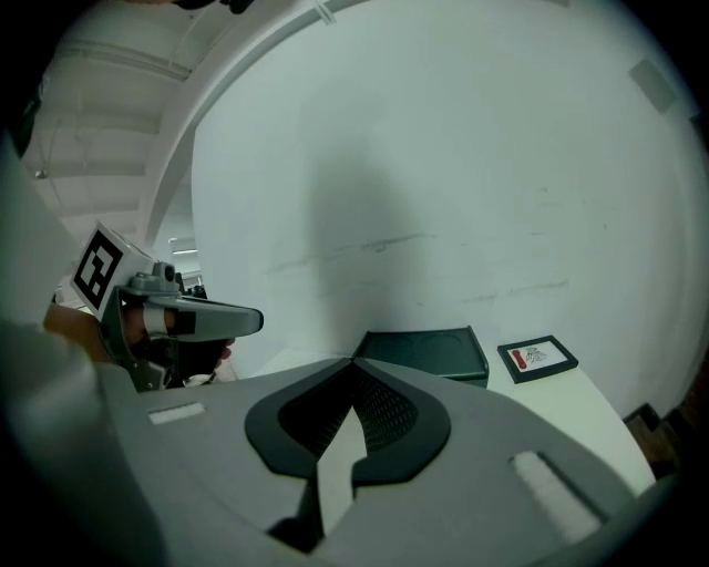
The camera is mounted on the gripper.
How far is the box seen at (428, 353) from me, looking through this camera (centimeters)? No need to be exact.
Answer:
29
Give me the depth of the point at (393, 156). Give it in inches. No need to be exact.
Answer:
12
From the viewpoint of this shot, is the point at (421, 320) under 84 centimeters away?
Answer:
yes
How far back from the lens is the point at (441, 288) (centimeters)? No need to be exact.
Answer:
33
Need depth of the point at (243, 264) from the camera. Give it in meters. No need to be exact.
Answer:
0.56
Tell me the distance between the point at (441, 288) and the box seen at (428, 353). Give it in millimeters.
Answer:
138
